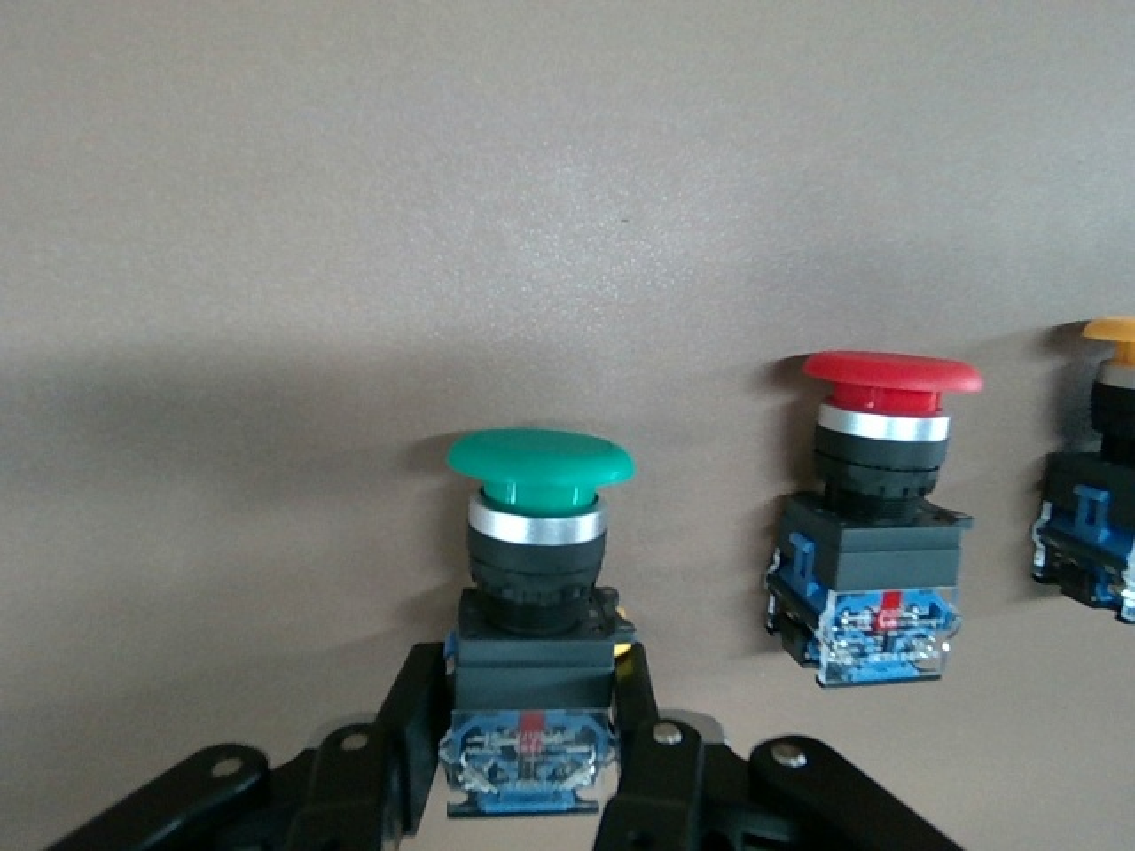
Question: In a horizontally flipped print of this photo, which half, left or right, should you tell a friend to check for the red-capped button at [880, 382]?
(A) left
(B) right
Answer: A

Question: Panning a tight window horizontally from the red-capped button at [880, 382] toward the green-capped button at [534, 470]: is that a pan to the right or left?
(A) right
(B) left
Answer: B

